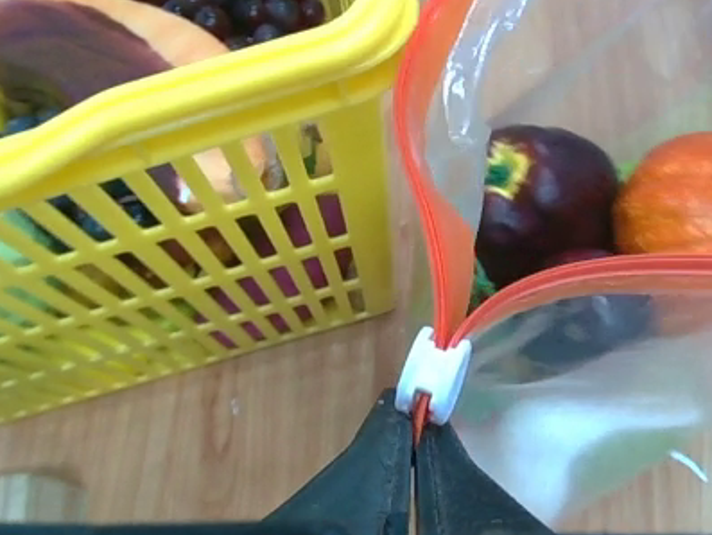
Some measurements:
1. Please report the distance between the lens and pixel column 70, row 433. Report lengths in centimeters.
Around 41.1 centimeters.
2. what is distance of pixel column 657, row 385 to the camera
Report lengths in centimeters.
About 17.5 centimeters from the camera.
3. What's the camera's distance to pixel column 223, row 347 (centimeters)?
38.1 centimeters.
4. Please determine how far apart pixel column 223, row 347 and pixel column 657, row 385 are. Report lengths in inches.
Approximately 10.0 inches.
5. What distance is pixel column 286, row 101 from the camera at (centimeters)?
Approximately 19.3 centimeters.
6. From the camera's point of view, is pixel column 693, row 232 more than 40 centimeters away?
No
